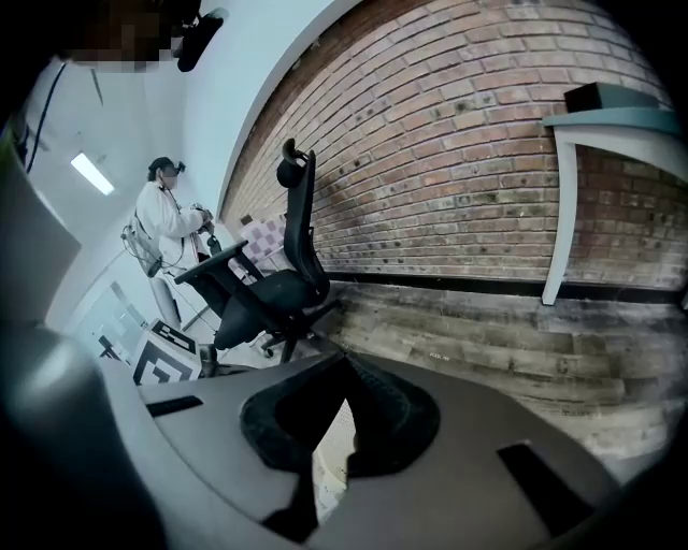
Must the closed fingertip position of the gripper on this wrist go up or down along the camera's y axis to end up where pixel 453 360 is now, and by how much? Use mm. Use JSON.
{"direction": "down", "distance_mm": 306}

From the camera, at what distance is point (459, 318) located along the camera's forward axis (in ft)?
2.24

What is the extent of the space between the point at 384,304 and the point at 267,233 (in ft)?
3.32

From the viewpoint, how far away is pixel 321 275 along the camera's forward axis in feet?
2.46

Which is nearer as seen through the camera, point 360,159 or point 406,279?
point 360,159

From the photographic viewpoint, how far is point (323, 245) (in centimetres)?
131.2

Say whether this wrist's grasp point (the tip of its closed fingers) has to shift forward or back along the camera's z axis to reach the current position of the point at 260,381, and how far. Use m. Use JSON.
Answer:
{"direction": "back", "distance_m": 0.049}

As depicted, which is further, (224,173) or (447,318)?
(224,173)

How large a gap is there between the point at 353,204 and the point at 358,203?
0.04m

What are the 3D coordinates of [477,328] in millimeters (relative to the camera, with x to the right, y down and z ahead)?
(591, 248, 596)

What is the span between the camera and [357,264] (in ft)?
3.97

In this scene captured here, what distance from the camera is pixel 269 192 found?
127.7 centimetres

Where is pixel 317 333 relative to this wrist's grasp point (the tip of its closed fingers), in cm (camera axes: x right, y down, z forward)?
(-19.0, 35.1, 93.4)

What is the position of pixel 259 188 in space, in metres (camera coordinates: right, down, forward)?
(-0.822, -0.800, 1.315)

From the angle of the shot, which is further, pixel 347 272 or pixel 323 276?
pixel 347 272

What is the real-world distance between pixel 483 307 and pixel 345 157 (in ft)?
3.35

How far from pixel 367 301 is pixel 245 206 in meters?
1.84

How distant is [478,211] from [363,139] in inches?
23.09

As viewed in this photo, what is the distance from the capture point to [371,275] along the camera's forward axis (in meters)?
1.19

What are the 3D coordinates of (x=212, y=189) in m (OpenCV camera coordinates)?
(-1.897, -1.184, 1.740)

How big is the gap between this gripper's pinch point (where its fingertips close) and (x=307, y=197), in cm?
60.4

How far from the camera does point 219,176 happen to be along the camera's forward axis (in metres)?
1.36

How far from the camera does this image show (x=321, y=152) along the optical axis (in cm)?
76.4

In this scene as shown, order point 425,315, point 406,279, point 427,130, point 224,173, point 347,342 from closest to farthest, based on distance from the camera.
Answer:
point 427,130 < point 425,315 < point 347,342 < point 406,279 < point 224,173

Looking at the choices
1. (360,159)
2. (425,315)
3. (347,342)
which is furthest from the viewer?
(347,342)

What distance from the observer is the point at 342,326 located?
100.3 cm

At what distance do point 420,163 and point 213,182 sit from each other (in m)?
2.35
